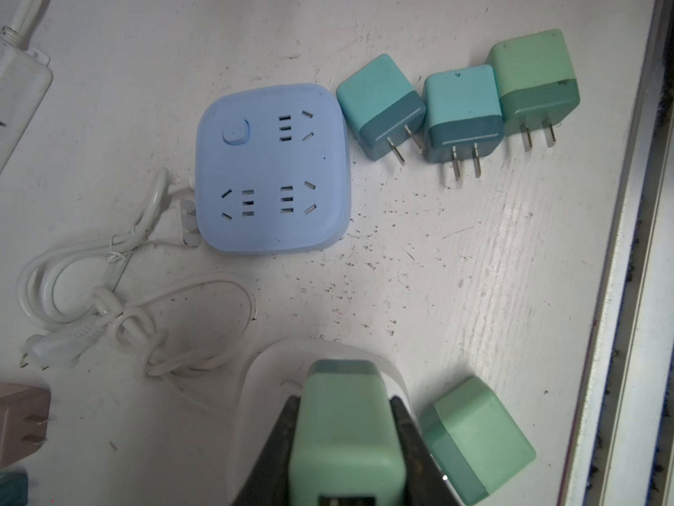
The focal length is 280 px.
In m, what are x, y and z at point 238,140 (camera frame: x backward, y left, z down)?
(-0.177, 0.061, -0.066)

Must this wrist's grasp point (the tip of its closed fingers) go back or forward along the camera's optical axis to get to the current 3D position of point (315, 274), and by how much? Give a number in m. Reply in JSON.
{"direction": "forward", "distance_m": 0.101}

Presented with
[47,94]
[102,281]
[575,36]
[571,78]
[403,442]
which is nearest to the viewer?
[403,442]

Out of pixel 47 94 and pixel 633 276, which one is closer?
pixel 633 276

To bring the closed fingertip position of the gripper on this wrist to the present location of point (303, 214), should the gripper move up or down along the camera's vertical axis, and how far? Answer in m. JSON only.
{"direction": "up", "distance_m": 0.070}

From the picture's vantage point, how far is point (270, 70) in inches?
8.39

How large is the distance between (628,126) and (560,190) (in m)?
0.055

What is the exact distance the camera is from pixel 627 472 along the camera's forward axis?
0.160 metres

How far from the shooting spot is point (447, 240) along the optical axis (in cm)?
18.4

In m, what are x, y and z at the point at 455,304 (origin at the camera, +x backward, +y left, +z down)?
(-0.180, -0.075, 0.031)

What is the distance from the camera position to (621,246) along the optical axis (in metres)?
0.168

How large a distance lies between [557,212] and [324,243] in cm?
14.6

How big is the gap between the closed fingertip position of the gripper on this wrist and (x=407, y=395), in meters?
0.089

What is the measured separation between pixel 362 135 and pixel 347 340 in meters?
0.123

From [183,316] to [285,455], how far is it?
0.172 meters

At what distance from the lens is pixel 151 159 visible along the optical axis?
22.5cm

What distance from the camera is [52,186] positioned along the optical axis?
0.238 meters

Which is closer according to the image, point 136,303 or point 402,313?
point 402,313

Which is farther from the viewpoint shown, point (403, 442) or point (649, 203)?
point (649, 203)

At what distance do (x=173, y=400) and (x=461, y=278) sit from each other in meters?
0.214

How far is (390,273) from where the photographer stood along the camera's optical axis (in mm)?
188

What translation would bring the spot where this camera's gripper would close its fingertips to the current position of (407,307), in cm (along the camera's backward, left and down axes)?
(-9.0, -4.5, -1.6)

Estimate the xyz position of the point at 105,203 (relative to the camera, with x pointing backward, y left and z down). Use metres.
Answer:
(-0.228, 0.183, -0.036)

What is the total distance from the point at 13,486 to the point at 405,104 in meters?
0.366

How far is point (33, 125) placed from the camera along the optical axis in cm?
24.6

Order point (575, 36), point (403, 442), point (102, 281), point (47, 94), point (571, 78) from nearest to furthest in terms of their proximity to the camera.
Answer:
point (403, 442) → point (571, 78) → point (575, 36) → point (102, 281) → point (47, 94)

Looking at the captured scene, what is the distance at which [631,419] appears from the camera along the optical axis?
16.1cm
